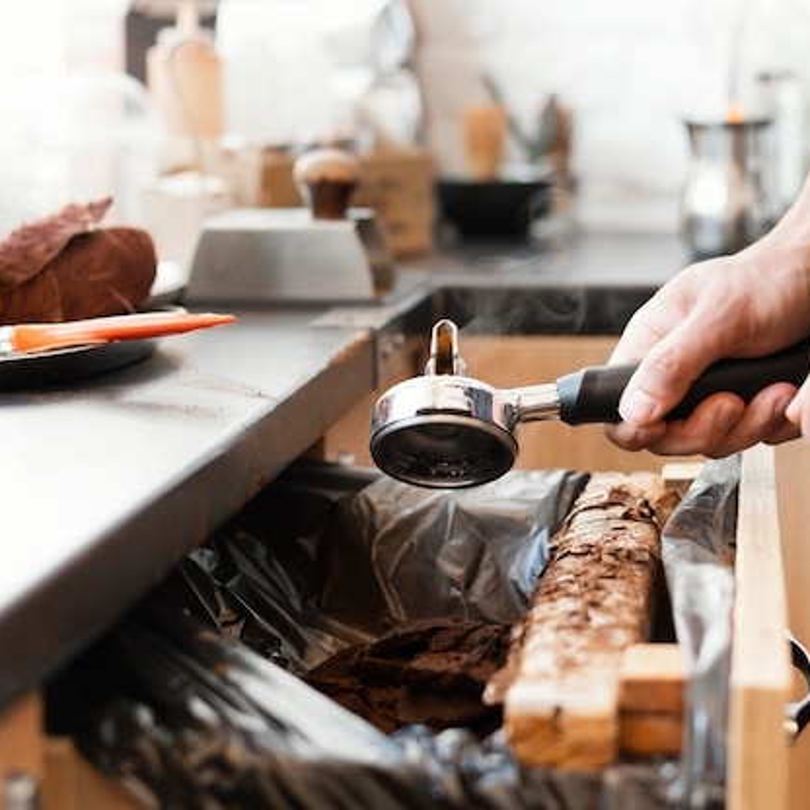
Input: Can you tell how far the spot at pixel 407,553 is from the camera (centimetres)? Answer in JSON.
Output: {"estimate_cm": 149.9}
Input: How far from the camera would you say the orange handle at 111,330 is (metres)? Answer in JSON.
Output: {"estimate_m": 1.458}
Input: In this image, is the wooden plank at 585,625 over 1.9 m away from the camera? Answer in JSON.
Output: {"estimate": false}
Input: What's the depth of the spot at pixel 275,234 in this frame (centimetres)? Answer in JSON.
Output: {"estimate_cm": 188.2}
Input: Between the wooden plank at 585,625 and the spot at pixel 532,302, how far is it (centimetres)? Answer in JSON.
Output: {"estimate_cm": 87.3}
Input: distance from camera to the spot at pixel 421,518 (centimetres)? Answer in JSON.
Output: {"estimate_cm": 150.2}
